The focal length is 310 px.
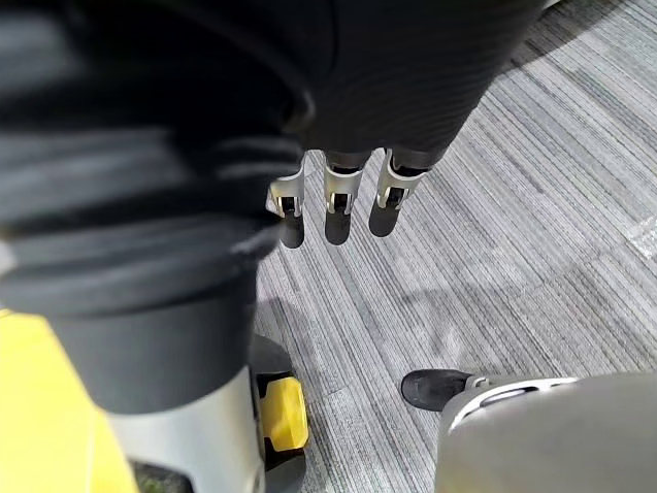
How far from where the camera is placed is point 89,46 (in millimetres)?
35

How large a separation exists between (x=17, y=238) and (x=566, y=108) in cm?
80.5

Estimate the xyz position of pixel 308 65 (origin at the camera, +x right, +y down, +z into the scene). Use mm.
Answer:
(-3, -28, 50)

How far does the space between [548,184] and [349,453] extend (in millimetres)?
597

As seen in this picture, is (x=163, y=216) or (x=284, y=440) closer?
(x=163, y=216)

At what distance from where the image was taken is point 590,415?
0.381 ft

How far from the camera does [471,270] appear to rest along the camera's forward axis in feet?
1.863

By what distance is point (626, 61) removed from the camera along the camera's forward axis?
61.1 centimetres

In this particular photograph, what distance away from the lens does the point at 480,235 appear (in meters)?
0.584

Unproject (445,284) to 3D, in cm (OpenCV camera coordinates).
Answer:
(21.1, 7.0, 57.2)

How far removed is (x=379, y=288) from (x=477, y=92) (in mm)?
550

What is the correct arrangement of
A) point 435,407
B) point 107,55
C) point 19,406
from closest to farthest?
point 107,55
point 19,406
point 435,407

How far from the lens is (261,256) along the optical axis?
0.060m

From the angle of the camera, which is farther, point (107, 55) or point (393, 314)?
point (393, 314)

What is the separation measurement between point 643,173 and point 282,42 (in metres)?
0.747

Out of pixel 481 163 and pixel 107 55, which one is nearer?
pixel 107 55

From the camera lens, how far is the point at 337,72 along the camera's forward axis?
0.182 feet

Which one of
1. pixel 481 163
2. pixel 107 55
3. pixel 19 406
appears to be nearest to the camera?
pixel 107 55

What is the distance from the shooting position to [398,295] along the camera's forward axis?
58.8cm

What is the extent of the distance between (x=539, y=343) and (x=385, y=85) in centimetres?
58.2

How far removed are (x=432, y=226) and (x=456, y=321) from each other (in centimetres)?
18.4

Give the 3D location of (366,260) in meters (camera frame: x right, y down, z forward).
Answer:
(0.075, 0.029, 0.630)

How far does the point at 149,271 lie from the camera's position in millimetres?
48
